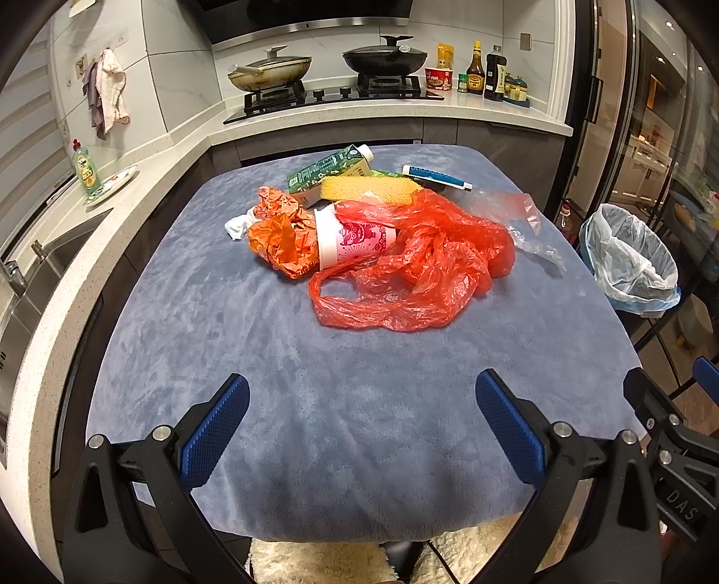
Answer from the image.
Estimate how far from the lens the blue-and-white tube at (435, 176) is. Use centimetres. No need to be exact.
34
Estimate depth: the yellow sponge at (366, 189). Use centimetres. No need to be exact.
31
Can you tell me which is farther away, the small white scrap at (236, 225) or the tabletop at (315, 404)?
small white scrap
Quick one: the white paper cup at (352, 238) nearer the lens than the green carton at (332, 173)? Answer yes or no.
Yes.
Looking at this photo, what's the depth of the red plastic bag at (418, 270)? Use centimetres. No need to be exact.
25
